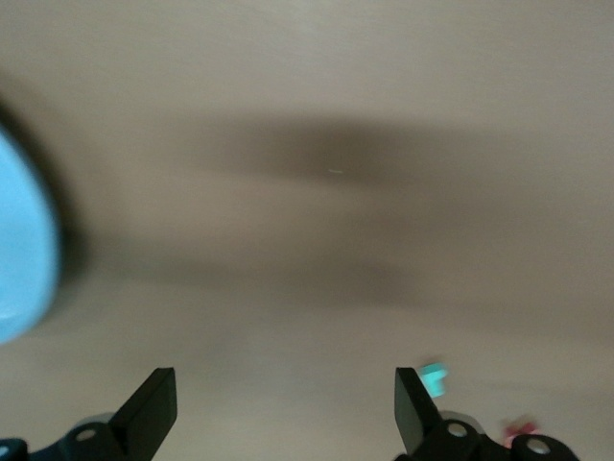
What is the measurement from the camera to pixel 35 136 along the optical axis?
216 millimetres

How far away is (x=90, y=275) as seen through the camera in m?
0.25

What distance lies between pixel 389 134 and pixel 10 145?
0.695ft

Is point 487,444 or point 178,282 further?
point 178,282

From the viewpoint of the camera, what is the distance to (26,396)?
30.3 centimetres

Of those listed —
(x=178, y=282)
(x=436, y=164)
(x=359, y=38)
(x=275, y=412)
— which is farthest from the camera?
(x=275, y=412)

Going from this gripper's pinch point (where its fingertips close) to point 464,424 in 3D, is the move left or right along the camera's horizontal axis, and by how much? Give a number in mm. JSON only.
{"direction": "right", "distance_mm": 54}

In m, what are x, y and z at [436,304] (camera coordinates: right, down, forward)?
(0.086, 0.048, 0.253)

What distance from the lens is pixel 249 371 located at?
11.16 inches

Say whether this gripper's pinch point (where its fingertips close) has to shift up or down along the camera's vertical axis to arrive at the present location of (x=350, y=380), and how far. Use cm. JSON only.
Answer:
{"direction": "down", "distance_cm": 4.9}

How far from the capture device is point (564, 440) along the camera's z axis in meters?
0.30

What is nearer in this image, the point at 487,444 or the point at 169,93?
the point at 487,444

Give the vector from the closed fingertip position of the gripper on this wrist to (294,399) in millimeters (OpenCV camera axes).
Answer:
(-2, 68, 129)

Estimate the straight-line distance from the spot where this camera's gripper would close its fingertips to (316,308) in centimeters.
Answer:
9.5

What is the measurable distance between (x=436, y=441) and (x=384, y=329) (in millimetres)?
165

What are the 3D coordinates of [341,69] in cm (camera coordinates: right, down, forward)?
(1.6, -8.7, 19.6)

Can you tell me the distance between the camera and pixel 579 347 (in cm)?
26.3

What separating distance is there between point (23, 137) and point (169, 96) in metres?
0.09

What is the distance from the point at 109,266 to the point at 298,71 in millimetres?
177

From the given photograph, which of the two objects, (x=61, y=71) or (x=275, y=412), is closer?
(x=61, y=71)

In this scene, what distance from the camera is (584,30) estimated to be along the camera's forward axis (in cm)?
18.5

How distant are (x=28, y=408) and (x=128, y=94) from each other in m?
0.28

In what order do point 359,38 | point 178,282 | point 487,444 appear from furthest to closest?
1. point 178,282
2. point 359,38
3. point 487,444

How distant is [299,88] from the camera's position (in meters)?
0.20

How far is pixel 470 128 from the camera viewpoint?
0.21 meters

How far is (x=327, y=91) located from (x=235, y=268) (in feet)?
0.41

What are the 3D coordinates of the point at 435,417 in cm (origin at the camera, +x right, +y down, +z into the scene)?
(3.9, 5.6, 11.4)
